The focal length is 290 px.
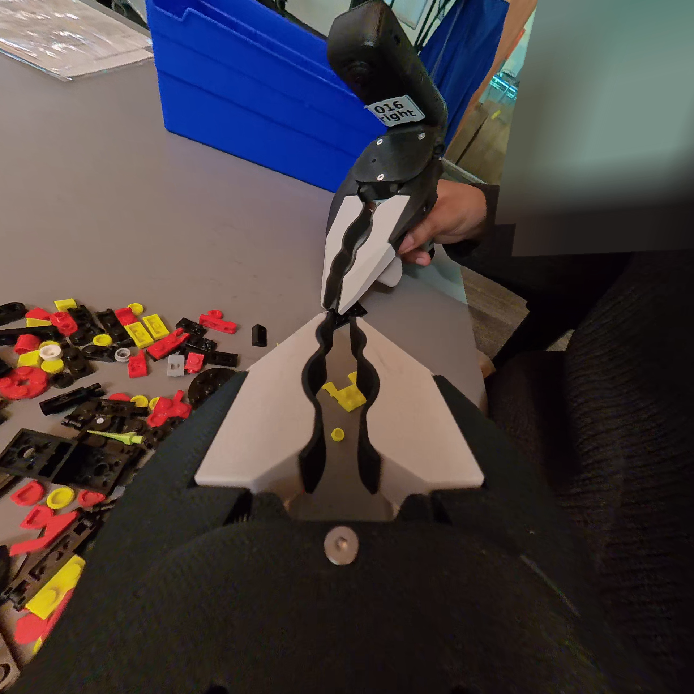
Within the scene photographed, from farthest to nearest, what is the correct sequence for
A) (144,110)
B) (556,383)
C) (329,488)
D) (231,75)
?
(144,110), (231,75), (556,383), (329,488)

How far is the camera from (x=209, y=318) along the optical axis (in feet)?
0.611

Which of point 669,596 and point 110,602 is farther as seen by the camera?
point 669,596

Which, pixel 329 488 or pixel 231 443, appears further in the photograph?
pixel 329 488

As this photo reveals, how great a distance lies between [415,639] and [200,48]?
0.390 meters

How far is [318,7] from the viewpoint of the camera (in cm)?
447.5

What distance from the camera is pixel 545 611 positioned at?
0.043 meters

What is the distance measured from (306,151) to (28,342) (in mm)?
311

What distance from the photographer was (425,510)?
0.059 m

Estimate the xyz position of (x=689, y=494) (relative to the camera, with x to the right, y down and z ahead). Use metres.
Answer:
(0.165, 0.071, 0.140)

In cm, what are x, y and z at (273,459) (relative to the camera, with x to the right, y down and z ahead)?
(-1.7, 2.6, 6.8)

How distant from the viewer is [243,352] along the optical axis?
192mm

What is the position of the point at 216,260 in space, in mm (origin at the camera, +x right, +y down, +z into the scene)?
(-102, -68, 228)

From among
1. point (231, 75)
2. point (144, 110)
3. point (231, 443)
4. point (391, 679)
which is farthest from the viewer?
point (144, 110)

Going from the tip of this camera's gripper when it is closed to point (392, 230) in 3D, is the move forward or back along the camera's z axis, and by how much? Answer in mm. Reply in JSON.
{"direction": "forward", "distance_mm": 64}

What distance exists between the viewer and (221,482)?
0.064 m

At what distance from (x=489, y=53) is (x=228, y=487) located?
229.1 centimetres

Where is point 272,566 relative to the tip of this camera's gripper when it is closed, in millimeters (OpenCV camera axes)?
(-12, 50, -105)

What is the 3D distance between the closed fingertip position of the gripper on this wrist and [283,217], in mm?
201

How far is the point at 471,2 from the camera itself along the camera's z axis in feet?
4.028

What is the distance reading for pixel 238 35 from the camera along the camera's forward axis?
24.5 centimetres

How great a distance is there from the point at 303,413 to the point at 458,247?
1.022ft

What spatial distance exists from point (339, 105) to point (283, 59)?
6.0cm

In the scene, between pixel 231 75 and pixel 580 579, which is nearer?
pixel 580 579

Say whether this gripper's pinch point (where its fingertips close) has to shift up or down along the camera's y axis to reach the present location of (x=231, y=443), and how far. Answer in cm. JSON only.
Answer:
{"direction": "down", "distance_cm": 3.8}

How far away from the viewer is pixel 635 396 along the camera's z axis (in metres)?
0.181

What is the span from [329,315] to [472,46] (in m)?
2.016
